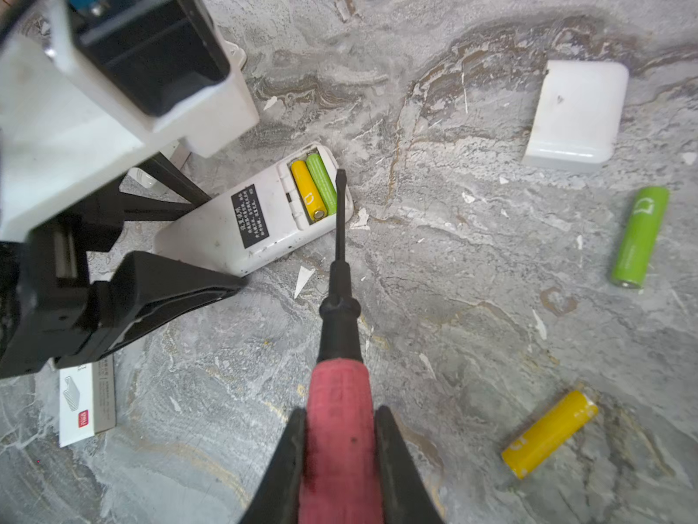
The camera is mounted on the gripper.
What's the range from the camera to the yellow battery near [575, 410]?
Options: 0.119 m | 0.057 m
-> 0.119 m
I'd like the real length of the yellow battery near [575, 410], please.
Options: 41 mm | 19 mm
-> 41 mm
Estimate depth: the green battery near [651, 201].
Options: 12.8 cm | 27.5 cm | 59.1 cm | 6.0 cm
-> 12.8 cm
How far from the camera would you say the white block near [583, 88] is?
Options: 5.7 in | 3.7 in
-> 5.7 in
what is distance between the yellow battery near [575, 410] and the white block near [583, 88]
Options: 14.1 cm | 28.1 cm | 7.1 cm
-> 14.1 cm
